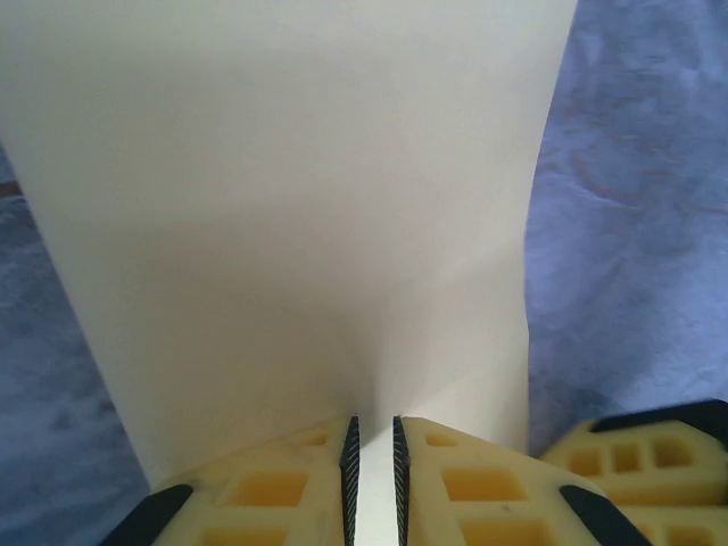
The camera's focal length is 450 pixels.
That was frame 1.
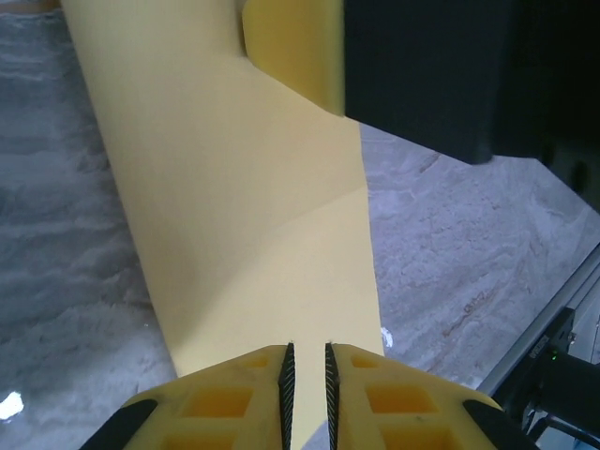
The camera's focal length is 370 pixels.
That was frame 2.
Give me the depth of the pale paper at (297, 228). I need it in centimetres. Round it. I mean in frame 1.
8 centimeters.

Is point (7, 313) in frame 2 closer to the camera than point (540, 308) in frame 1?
Yes.

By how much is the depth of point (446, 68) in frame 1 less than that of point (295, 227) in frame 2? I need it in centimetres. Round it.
4 centimeters.

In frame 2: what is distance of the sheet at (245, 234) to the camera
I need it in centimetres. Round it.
12 centimeters.

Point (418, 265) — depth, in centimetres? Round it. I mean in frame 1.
10 centimeters.

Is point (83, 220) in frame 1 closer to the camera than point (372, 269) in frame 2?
Yes.

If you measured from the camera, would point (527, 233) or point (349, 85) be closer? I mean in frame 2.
Point (349, 85).

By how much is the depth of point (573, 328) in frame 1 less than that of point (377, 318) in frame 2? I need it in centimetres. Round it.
3 centimeters.

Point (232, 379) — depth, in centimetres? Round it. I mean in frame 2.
7 centimeters.

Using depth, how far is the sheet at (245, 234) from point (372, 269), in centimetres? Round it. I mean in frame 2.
7 centimeters.

